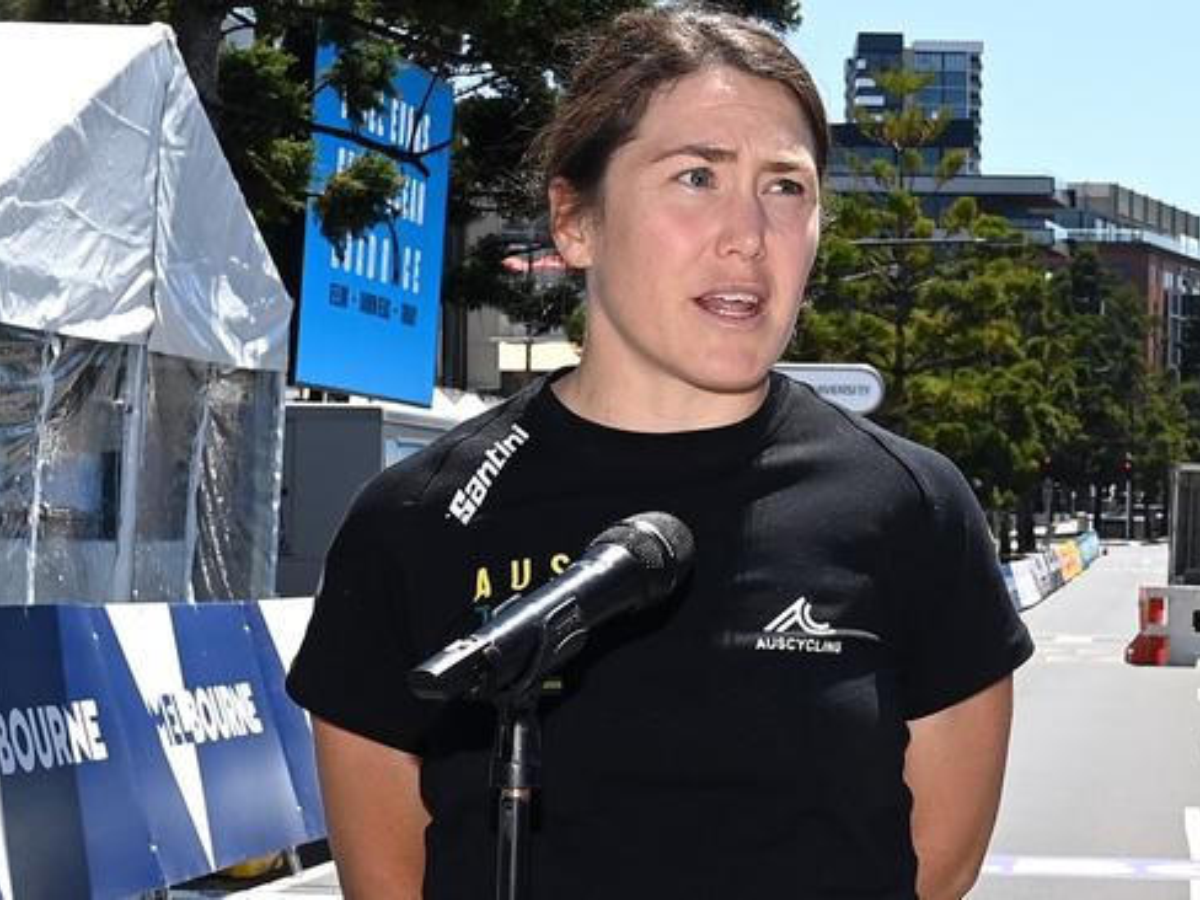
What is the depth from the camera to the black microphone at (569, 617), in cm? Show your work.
Edges: (438, 701), (684, 522)
True size across the view ≈ 27.6 cm
Apparent size = √((684 − 438)² + (701 − 522)²) = 304 px
Focal length ≈ 3050 px
Depth = focal length × true size ÷ apparent size = 3050 × 27.6 ÷ 304 = 276.9 cm
